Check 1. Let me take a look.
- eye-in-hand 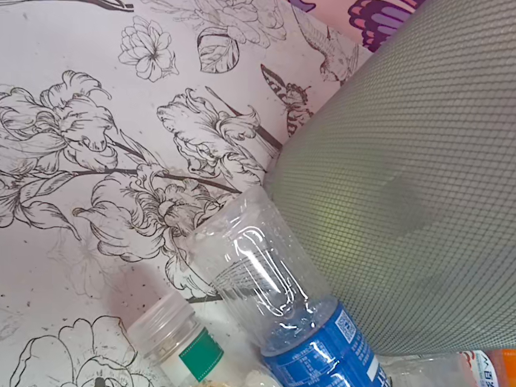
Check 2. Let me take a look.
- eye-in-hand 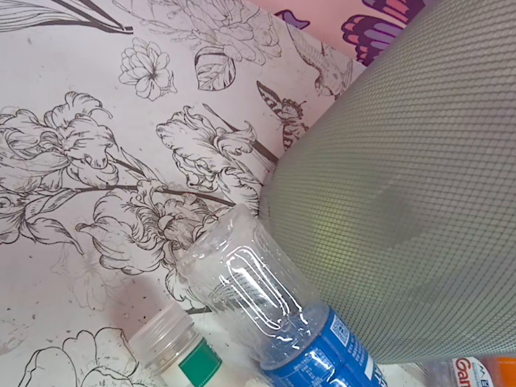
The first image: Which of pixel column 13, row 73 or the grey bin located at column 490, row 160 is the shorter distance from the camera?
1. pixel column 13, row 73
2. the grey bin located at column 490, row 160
2
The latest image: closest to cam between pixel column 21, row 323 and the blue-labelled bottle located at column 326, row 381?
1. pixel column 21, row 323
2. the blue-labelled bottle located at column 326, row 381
1
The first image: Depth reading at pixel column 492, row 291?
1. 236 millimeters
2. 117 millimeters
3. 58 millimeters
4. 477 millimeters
1
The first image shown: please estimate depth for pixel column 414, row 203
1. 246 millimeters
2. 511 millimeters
1
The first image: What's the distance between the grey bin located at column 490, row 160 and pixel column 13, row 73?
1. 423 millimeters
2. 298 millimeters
2
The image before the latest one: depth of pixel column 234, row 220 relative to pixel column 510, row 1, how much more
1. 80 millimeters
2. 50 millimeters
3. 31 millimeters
2
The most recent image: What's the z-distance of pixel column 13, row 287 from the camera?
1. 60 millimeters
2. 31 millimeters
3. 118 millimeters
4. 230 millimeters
4
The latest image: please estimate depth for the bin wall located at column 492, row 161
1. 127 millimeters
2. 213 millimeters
2
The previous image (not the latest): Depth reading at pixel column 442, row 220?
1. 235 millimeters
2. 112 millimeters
1
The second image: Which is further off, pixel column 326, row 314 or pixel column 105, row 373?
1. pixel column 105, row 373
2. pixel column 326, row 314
2
